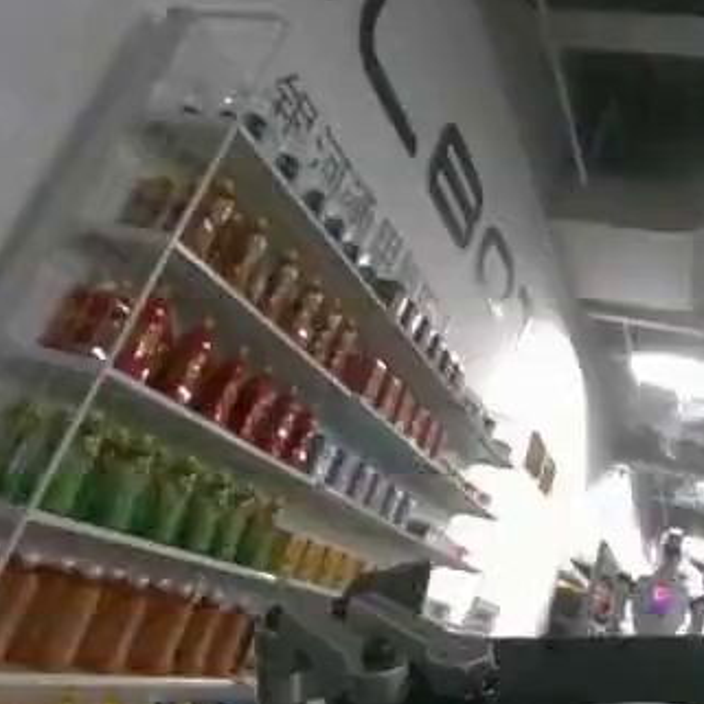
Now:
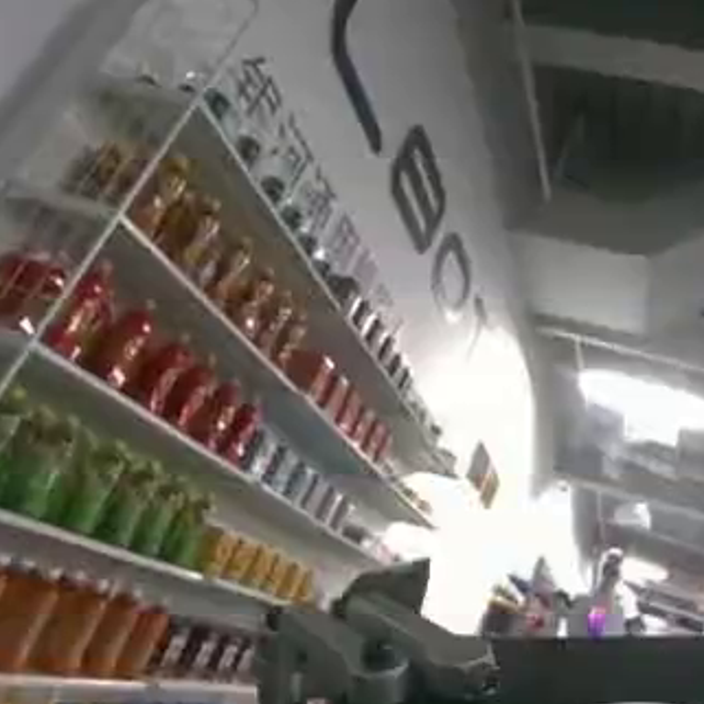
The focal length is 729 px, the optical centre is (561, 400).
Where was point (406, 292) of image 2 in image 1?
[451, 289]
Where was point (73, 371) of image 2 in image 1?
[144, 392]
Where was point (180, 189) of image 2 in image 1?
[229, 211]
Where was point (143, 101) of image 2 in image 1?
[188, 131]
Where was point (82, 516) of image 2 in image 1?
[162, 526]
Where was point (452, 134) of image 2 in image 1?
[485, 129]
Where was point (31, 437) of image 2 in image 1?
[112, 456]
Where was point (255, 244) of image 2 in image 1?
[302, 256]
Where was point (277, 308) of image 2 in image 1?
[327, 315]
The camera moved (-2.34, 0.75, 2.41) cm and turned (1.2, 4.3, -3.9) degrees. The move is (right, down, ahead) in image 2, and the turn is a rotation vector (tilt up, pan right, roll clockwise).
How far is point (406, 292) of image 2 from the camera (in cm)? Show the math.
Match in image 1: (451, 289)
Lens distortion: small
Corrected for the turn = (451, 289) rotated by (-1.2, -4.3, 3.9) degrees = (402, 294)
Parallax in x = 402 - 406 = -4 px, too small to triangulate
Depth by eye ≈ 375.2 cm
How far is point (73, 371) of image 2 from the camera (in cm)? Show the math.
Match in image 1: (144, 392)
Lens distortion: small
Corrected for the turn = (144, 392) rotated by (-1.2, -4.3, 3.9) degrees = (69, 376)
Parallax in y = 376 - 371 = 5 px, too small to triangulate
Depth by eye ≈ 144.1 cm
